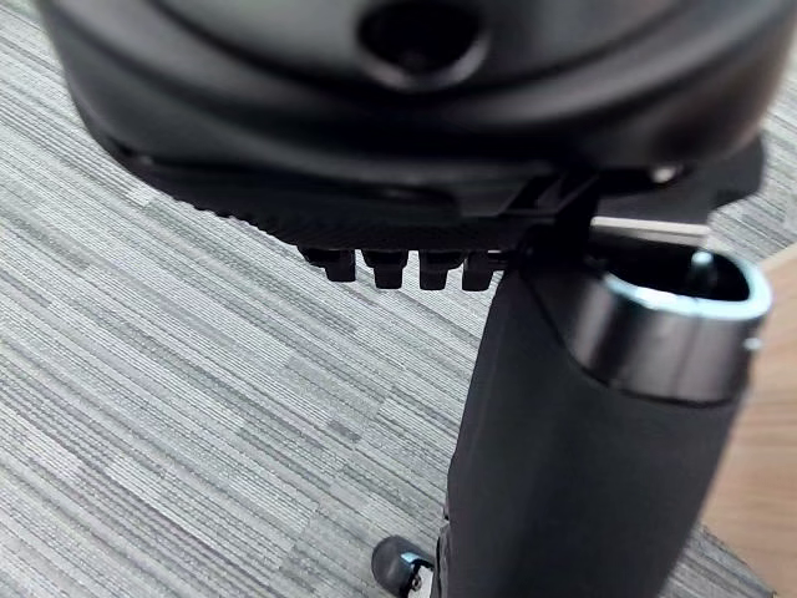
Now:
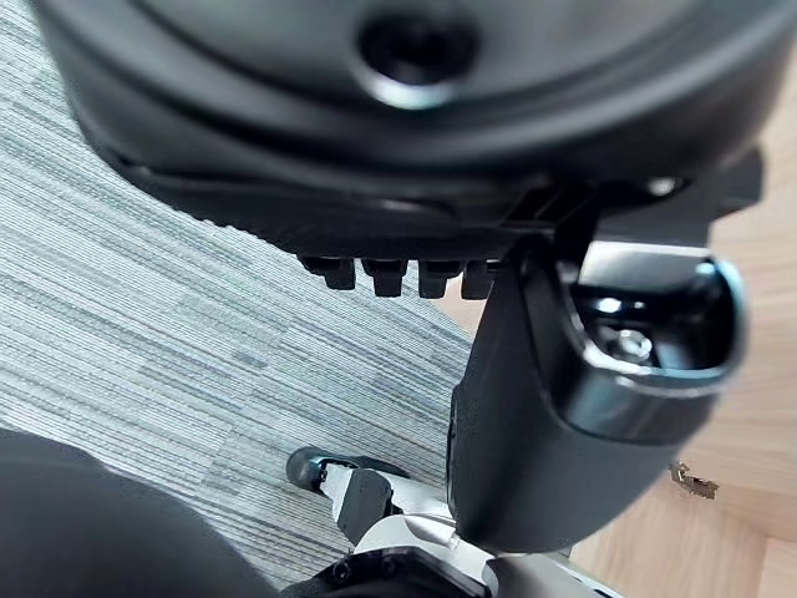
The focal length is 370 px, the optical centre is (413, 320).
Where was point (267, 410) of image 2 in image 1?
[355, 491]
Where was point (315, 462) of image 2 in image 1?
[408, 561]
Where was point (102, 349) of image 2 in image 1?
[208, 407]
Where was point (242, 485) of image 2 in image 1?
[319, 580]
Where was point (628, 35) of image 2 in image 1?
moved
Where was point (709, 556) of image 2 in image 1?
out of view
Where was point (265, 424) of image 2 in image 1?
[353, 508]
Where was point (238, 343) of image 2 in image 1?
[335, 411]
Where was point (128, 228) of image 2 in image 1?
[251, 292]
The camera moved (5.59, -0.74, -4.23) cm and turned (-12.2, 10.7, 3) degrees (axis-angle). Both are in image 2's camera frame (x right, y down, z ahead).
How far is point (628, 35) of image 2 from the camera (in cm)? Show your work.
Same point in image 1: it moved, so can't triangulate
Estimated depth ~ 3.6 cm
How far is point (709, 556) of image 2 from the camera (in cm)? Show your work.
Same point in image 1: out of view, so can't triangulate
Estimated depth ~ 63.6 cm
